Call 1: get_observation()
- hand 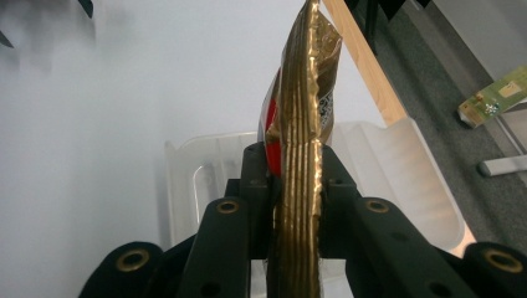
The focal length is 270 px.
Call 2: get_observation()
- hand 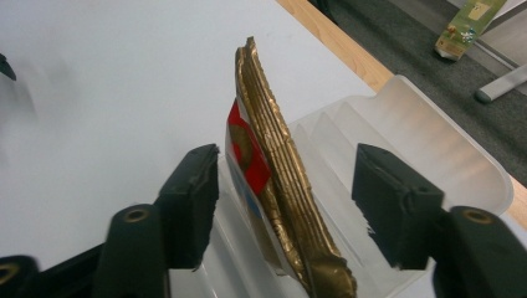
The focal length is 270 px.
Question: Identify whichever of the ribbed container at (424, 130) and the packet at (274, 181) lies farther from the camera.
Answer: the ribbed container

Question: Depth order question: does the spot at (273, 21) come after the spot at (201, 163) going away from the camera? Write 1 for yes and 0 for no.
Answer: 1

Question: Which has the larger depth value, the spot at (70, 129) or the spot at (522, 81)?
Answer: the spot at (522, 81)

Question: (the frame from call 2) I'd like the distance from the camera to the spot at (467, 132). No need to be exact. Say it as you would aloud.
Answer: one hundred seven centimetres

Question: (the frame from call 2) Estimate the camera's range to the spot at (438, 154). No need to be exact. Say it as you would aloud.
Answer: twenty-three centimetres

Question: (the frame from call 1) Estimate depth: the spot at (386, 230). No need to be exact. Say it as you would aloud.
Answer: six centimetres

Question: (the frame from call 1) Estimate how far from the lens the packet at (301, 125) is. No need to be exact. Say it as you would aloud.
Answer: eight centimetres

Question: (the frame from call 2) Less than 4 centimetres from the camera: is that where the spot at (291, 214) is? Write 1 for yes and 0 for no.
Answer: 0

